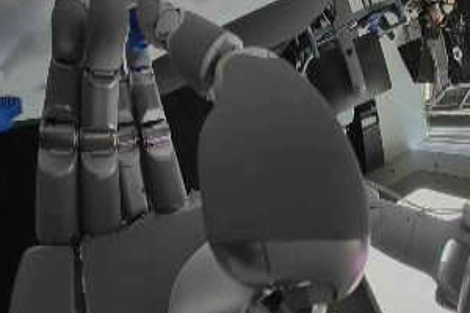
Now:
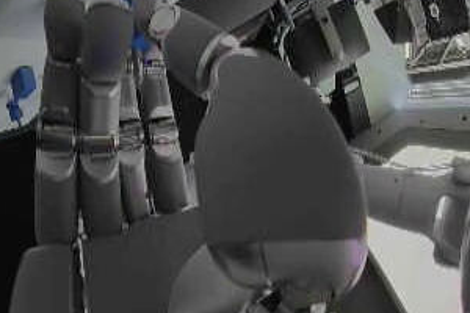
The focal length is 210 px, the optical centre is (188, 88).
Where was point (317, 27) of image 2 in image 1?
[341, 58]
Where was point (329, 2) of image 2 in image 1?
[355, 34]
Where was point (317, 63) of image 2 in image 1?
[338, 94]
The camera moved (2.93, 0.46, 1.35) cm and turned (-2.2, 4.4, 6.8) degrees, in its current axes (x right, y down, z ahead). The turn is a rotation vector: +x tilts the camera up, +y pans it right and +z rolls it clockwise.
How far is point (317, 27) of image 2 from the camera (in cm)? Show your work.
In image 1: (341, 58)
Lens distortion: too large to triangulate
Depth ~ 106.5 cm
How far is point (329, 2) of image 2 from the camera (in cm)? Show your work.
In image 1: (355, 34)
Lens distortion: too large to triangulate
Depth ~ 104.0 cm
